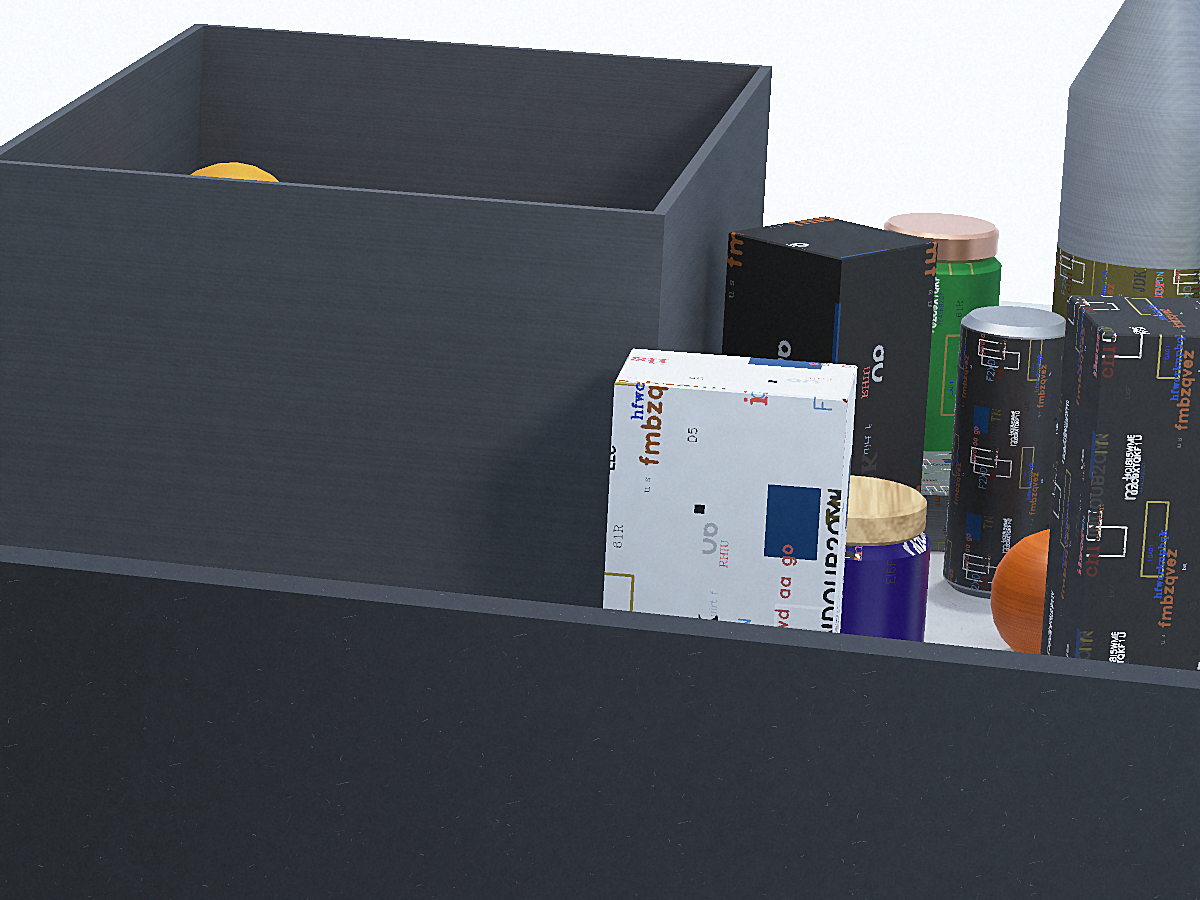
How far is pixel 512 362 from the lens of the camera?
76.37 inches

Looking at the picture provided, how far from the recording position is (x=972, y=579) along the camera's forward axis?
216.4cm

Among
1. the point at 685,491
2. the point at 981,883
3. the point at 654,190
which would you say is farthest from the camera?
the point at 654,190

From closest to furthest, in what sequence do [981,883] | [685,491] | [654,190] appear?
[981,883]
[685,491]
[654,190]

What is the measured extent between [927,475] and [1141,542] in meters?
0.380

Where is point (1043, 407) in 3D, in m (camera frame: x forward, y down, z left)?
(2.142, -0.020, -0.210)

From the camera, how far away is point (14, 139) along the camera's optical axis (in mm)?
2006

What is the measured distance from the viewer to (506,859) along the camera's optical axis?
60.68 inches

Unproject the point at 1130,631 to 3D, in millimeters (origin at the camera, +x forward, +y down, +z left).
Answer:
(1905, 76, -223)

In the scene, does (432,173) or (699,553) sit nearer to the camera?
(699,553)

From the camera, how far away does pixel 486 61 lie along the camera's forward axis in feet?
7.592

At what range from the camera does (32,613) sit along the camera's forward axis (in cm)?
155.5

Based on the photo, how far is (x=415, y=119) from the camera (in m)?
2.327

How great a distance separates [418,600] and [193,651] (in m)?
0.081

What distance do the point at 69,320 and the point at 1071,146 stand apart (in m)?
0.520

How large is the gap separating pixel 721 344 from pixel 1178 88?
0.250 meters

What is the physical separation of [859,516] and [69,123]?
42.0 centimetres

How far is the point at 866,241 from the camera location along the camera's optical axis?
2.056 meters

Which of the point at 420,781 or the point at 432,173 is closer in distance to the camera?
the point at 420,781

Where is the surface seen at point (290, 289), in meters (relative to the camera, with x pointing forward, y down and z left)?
(1.947, -0.069, 0.133)

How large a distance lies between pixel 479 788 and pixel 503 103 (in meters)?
0.834

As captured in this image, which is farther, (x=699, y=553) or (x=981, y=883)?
(x=699, y=553)

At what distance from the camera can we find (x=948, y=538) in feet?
7.137
